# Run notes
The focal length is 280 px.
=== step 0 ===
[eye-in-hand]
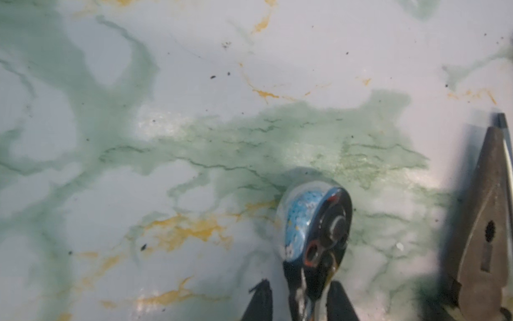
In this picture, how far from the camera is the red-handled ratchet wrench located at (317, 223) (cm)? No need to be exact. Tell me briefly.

Approximately 9 cm.

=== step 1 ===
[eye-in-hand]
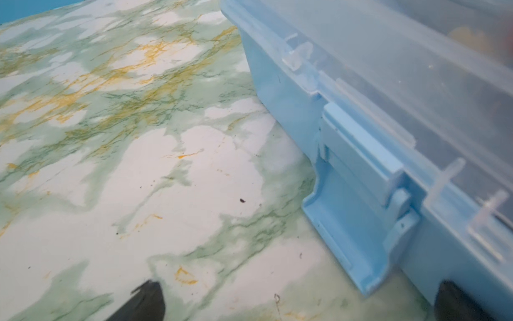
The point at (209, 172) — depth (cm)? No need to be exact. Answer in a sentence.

It's 18 cm away.

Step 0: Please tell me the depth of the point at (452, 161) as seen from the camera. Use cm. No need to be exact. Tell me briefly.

Close to 11 cm.

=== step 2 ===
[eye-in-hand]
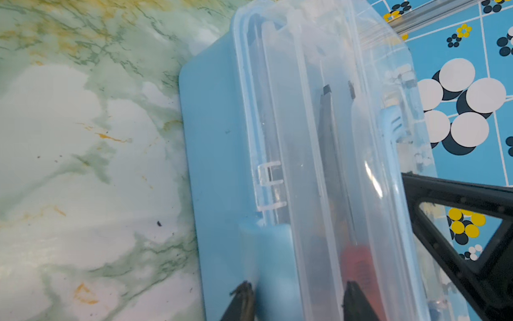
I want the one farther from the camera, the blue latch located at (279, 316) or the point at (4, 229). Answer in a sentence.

The farther one is the point at (4, 229).

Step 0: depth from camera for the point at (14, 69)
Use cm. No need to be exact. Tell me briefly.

Around 11 cm.

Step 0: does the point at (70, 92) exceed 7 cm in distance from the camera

Yes.

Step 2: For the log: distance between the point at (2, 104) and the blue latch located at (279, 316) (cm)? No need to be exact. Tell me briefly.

About 14 cm.

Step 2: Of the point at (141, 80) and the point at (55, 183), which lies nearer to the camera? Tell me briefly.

Looks like the point at (55, 183).

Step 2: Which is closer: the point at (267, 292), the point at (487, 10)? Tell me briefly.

the point at (267, 292)

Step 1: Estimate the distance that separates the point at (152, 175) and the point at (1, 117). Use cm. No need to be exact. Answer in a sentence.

It's about 16 cm.

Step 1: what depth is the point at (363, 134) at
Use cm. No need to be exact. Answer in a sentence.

The camera is 9 cm from the point at (363, 134).

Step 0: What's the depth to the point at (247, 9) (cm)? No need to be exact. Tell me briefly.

Roughly 10 cm.

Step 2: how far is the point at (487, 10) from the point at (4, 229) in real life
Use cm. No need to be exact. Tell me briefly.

About 84 cm apart.

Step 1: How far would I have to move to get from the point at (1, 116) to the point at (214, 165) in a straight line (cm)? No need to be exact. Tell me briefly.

Looks like 20 cm.

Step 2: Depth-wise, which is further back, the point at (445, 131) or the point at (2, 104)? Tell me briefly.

The point at (445, 131).

